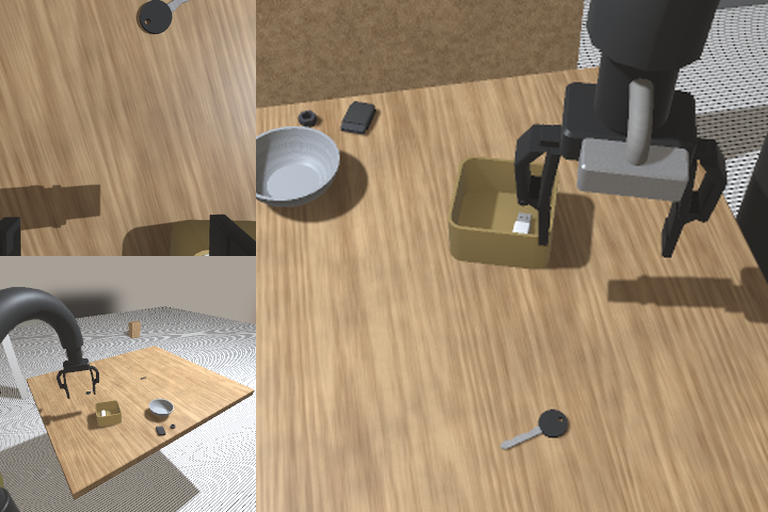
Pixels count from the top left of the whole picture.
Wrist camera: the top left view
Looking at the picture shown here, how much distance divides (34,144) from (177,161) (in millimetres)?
105

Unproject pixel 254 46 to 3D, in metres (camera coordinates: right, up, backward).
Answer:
(0.091, 0.059, -0.210)

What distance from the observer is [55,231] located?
21.4 cm

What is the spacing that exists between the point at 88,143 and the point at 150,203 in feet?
0.211

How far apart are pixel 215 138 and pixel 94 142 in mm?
89

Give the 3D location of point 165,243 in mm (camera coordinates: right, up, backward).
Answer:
(28, -87, -219)

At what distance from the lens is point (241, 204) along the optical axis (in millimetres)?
219

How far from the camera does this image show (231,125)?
214 mm

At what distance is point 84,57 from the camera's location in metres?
0.205

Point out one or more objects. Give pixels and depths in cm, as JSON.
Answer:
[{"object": "key", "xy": [158, 15], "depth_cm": 20.2}]

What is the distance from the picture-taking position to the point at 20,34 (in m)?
0.201

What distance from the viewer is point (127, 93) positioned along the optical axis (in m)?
0.208

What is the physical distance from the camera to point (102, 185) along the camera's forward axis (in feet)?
0.698

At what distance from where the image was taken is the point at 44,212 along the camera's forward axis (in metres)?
0.212

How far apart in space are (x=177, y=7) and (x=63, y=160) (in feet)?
0.447
